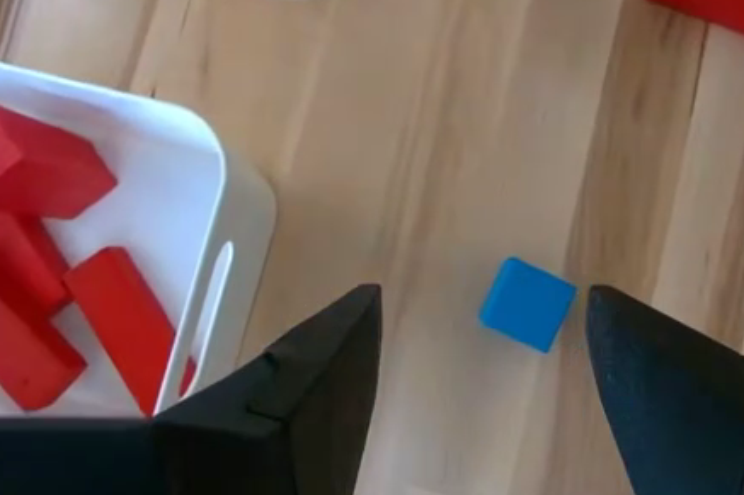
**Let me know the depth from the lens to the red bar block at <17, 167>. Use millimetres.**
Approximately 205 mm.

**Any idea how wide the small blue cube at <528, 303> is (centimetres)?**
Approximately 3 cm.

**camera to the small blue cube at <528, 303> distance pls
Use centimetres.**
Approximately 23 cm.

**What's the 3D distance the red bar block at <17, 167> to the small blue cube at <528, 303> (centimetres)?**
Approximately 20 cm.

